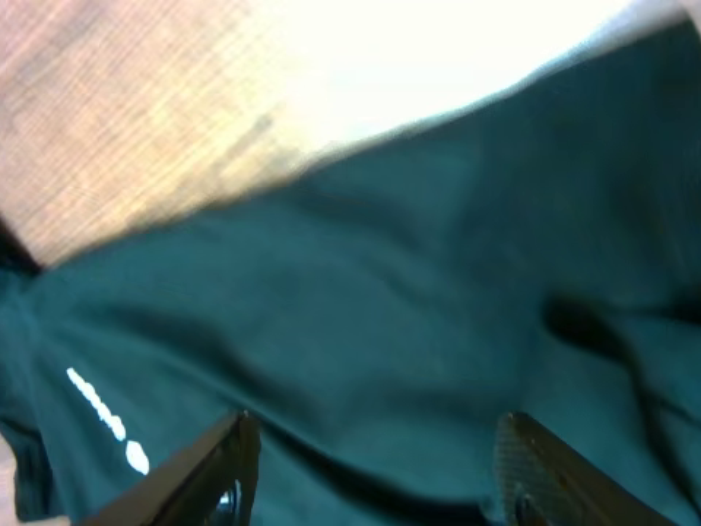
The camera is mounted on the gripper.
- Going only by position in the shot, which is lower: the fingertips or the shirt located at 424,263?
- the fingertips
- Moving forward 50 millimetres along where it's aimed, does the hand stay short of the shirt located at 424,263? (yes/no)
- yes
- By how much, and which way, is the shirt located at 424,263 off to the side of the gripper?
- right: 2.0 centimetres
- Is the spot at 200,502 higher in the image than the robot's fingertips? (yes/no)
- no
